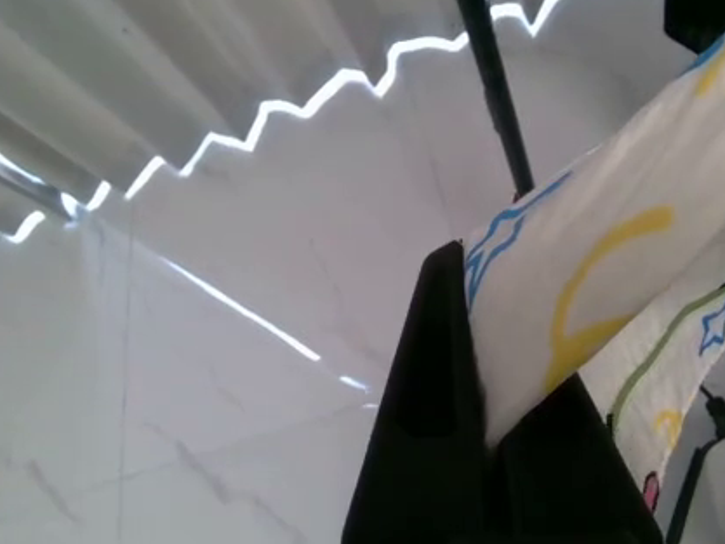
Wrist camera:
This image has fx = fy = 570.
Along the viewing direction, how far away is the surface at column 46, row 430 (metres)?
1.25 m
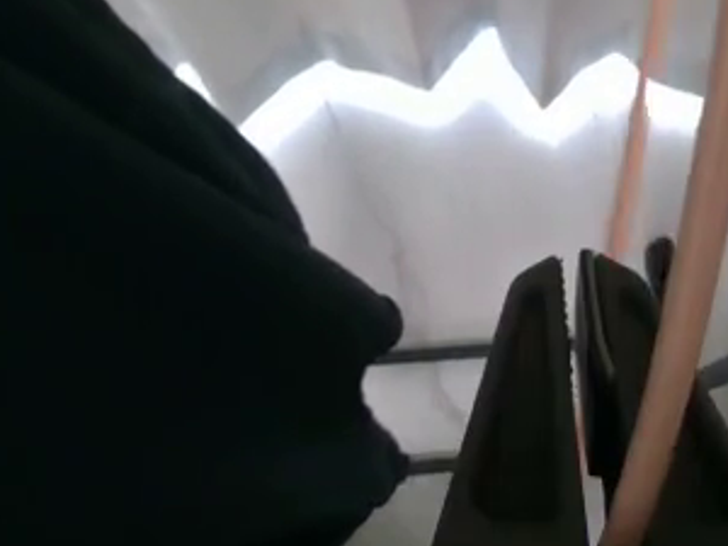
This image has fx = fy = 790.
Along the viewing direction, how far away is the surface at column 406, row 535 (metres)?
1.00 m
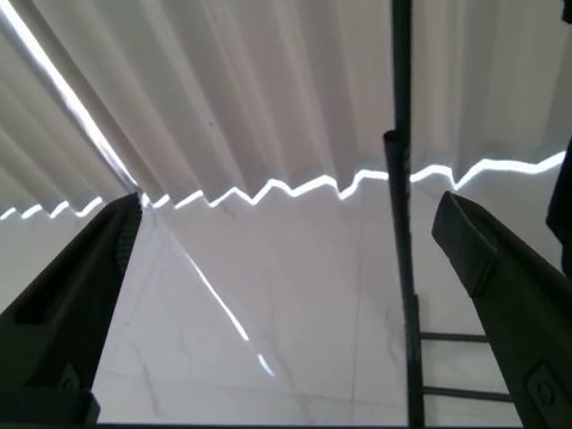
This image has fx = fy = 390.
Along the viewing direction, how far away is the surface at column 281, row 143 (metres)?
1.41 m
